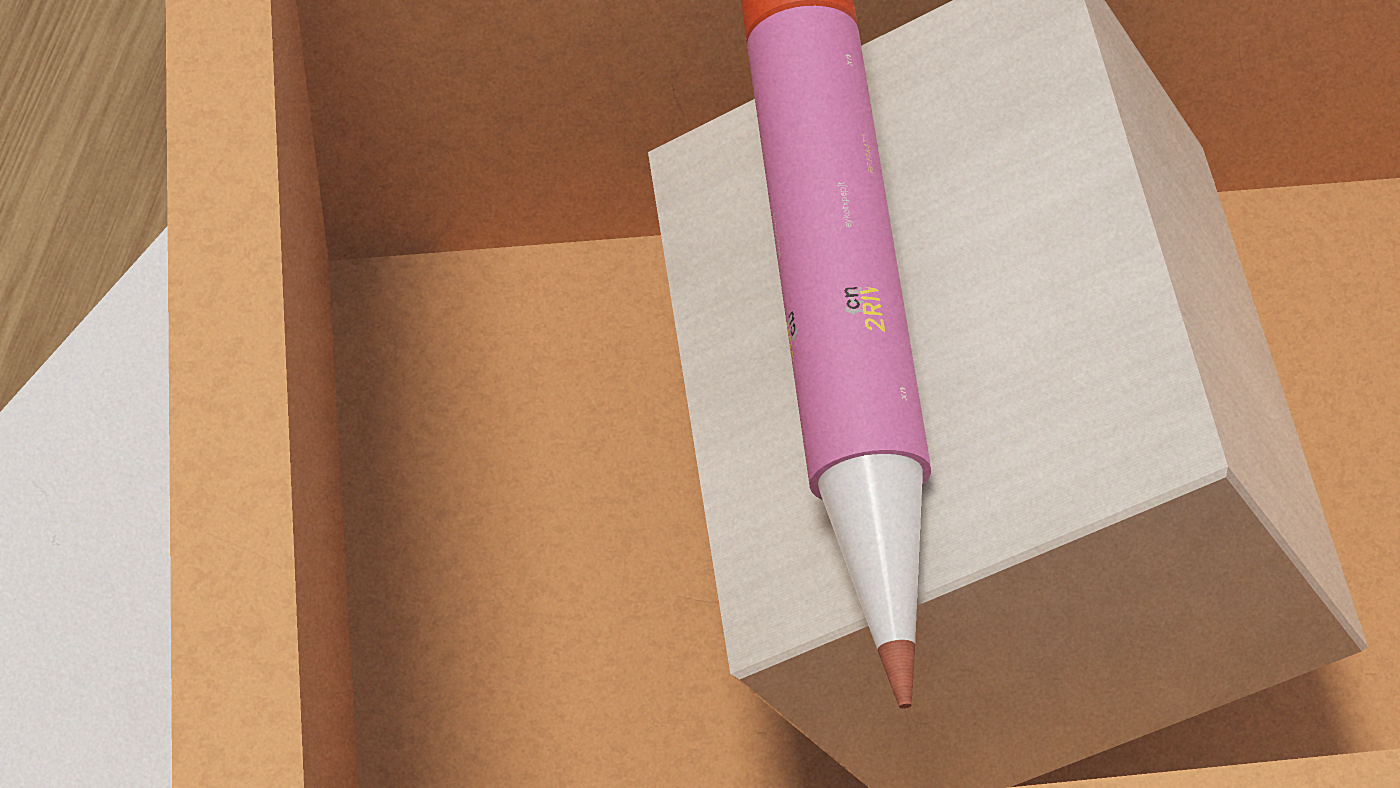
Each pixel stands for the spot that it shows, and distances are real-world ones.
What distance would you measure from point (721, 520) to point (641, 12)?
9.2cm

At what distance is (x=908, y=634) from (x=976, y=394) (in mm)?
37

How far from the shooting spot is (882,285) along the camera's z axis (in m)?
0.348

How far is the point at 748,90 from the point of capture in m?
0.429

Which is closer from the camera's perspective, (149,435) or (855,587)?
(855,587)

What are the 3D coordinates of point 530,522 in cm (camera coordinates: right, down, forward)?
(-2.6, 2.0, 41.7)

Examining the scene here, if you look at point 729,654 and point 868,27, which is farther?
point 868,27

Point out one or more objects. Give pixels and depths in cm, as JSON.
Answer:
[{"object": "marker", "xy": [843, 306], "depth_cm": 34.4}]

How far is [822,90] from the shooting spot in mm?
360

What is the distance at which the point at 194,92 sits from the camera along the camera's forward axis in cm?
31.0

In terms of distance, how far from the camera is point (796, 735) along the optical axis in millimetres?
394

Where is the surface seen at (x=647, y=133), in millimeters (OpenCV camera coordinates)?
(-9, -42, 434)

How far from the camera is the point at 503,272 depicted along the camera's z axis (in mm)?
448

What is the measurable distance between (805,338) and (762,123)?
0.035 metres

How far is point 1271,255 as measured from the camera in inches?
17.92

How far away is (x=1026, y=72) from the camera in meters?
0.373

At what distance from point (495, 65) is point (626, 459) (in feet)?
0.214

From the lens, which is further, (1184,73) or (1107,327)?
(1184,73)
